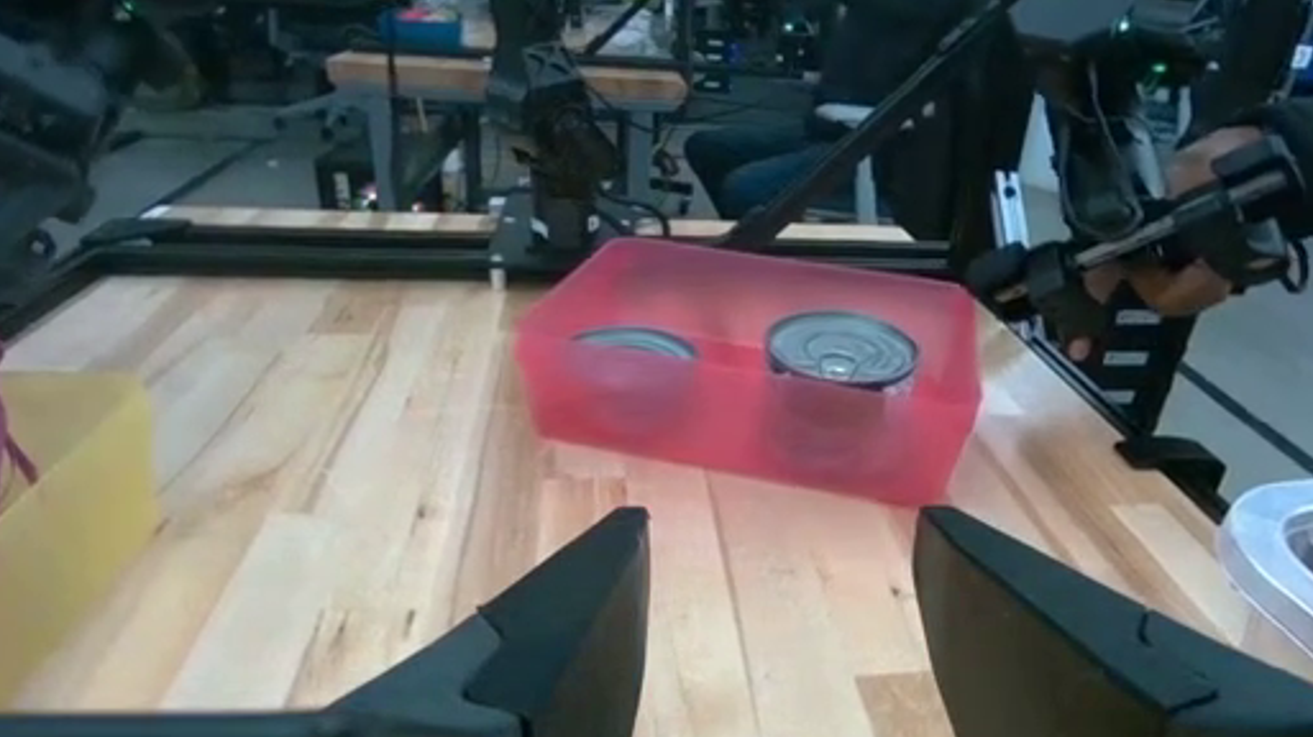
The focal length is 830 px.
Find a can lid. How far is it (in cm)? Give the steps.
Location: (848, 349)
Endpoints: (769, 333), (915, 361)
Size in the image = sqrt((915 - 769)**2 + (361 - 333)**2) = 149 px
Real size ~ 8.2 cm
Depth = focal length * real size / size in the image = 830 * 8.2 / 149 = 45.7 cm
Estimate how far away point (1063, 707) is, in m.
0.07
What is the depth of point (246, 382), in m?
0.52
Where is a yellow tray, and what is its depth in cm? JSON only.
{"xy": [1, 607], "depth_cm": 28.8}
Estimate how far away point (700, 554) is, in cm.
40.2
